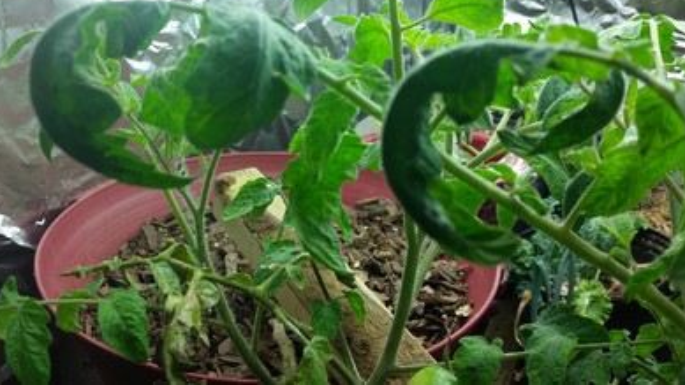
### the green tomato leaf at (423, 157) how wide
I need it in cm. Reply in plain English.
The estimated width of the green tomato leaf at (423, 157) is 5.9 cm.

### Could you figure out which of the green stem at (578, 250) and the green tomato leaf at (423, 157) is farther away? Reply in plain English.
Looking at the green stem at (578, 250) and the green tomato leaf at (423, 157), the one further back is the green stem.

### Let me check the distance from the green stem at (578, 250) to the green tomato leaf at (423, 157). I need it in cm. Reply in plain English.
A string stretched from the green stem at (578, 250) to the green tomato leaf at (423, 157) would measure 14.0 cm.

